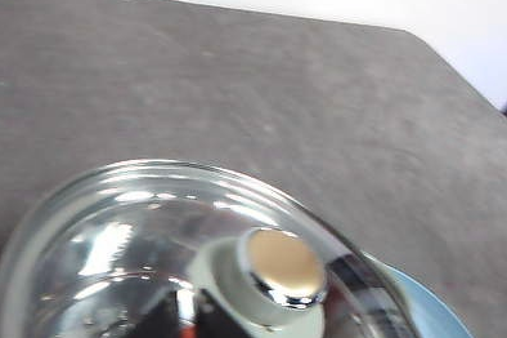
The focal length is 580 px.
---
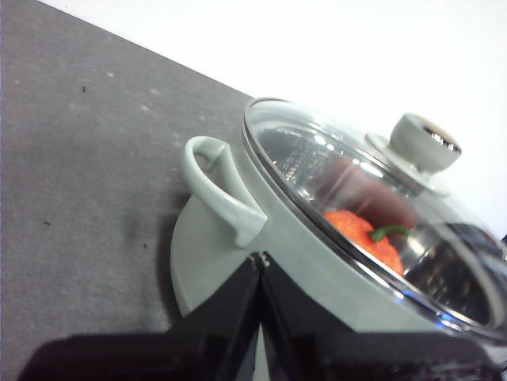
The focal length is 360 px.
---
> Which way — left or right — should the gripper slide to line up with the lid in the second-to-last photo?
left
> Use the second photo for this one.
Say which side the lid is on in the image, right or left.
right
